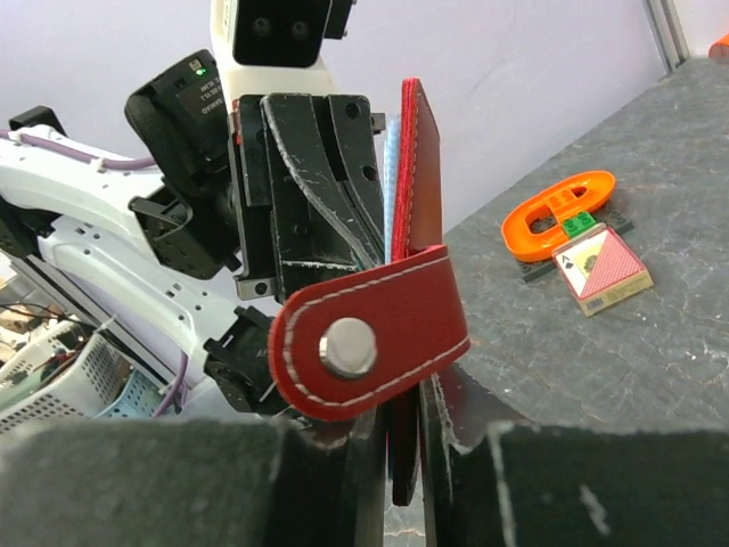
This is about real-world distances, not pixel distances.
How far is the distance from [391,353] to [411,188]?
0.148 feet

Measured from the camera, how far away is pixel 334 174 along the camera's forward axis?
8.79 inches

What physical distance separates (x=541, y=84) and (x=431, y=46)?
196mm

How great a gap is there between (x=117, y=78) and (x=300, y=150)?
0.592 meters

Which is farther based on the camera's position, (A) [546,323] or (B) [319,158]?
(A) [546,323]

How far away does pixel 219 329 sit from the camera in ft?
1.667

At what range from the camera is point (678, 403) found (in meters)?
0.320

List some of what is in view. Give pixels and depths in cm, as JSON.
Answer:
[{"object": "snap strap", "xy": [367, 331], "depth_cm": 8.1}]

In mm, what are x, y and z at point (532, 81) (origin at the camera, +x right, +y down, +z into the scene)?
(273, -312, 776)

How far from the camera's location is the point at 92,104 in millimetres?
696

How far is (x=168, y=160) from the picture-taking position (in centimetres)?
30.7

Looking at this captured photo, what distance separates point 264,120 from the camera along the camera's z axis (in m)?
0.224

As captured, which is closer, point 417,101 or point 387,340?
point 387,340

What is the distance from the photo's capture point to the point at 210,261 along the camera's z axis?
0.352 meters

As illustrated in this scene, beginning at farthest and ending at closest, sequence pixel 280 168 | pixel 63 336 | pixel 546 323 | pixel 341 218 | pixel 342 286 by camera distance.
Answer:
pixel 63 336 > pixel 546 323 > pixel 280 168 > pixel 341 218 > pixel 342 286

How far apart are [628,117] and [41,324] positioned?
52.25 inches

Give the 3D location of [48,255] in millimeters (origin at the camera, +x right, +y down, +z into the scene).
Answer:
(-301, -17, 498)

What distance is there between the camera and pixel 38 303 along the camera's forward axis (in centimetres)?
77.9
